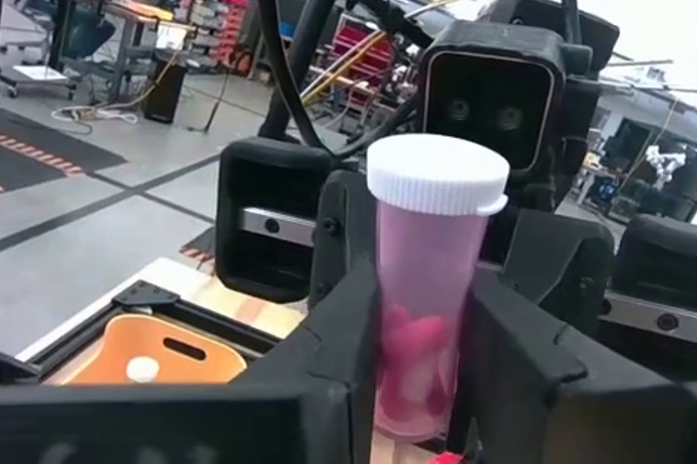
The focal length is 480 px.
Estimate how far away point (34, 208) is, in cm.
225.7
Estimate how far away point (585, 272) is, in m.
0.143
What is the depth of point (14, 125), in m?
3.012
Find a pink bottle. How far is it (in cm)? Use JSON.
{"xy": [438, 175], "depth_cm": 7.8}
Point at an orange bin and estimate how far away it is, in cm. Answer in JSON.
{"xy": [154, 352], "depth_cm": 48.6}
